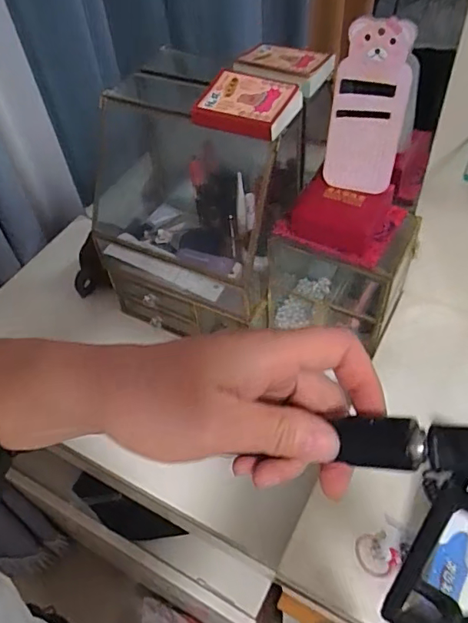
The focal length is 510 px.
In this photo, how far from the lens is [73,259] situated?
0.954 metres

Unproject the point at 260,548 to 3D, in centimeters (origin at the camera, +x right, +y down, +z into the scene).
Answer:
(3.4, 31.3, 66.5)

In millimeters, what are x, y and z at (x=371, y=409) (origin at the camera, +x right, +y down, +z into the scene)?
(64, 45, 235)

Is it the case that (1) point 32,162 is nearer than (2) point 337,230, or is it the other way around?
(2) point 337,230

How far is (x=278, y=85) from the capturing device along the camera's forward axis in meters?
0.562

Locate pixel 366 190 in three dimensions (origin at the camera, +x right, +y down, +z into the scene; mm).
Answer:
(148, -136, 571)

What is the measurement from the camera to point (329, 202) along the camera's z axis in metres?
0.583

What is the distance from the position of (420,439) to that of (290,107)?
429mm

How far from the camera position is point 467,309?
670 mm

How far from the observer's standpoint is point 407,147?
0.615 meters

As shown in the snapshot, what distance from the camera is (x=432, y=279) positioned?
67.5 cm

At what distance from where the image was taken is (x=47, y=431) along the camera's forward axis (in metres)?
0.256

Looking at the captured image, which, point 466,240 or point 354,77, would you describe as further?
point 466,240

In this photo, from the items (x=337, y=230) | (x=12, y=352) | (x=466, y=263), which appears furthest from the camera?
(x=466, y=263)

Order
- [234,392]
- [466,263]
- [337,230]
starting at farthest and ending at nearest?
[466,263] > [337,230] > [234,392]

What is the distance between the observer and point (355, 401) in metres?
0.238

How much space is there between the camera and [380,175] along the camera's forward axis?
560mm

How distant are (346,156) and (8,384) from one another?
17.43 inches

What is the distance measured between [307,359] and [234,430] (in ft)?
0.152

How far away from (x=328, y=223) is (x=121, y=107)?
558mm

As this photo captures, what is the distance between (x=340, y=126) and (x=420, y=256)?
21.5cm

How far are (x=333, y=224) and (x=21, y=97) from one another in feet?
1.965
